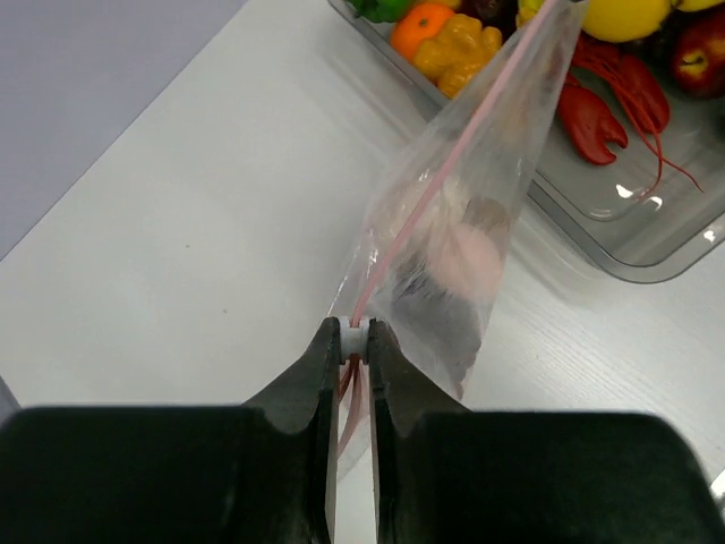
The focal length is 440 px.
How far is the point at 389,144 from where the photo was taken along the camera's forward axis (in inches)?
18.76

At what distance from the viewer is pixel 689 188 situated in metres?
0.401

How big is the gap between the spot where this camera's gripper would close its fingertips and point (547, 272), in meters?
0.317

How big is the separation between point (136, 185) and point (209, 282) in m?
0.165

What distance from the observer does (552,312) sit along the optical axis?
1.330 feet

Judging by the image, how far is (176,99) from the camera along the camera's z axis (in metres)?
0.548

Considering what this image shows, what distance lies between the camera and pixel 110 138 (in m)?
0.547

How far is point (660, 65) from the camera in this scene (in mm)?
416

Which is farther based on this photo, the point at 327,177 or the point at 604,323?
the point at 327,177

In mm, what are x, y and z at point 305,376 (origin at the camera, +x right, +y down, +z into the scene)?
(-13, 22, 95)

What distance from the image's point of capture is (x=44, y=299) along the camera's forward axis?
52.3 centimetres

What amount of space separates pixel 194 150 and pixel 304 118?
139 millimetres

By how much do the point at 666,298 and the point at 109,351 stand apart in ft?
1.862

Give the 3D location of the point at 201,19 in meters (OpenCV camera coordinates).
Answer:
(-0.198, -0.311, 0.530)

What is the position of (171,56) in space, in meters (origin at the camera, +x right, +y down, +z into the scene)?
(-0.235, -0.268, 0.533)

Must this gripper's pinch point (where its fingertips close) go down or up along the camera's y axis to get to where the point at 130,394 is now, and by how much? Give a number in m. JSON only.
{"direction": "down", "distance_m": 0.109}

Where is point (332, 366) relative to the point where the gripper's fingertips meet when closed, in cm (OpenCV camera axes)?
(-0.6, 0.2, -4.5)

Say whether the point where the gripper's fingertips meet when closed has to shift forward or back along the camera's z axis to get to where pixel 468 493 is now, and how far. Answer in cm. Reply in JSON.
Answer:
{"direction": "back", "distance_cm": 11.3}

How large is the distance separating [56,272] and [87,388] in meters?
0.150

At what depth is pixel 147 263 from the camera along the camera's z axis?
0.506 m

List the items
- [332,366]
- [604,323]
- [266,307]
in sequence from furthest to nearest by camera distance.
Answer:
1. [266,307]
2. [604,323]
3. [332,366]

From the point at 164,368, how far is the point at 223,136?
274mm

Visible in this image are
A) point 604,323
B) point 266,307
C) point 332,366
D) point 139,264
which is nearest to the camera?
point 332,366

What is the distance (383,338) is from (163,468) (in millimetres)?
97

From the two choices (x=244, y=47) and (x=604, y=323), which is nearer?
(x=604, y=323)

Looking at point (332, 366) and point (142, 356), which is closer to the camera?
point (332, 366)

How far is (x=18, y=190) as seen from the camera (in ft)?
1.662
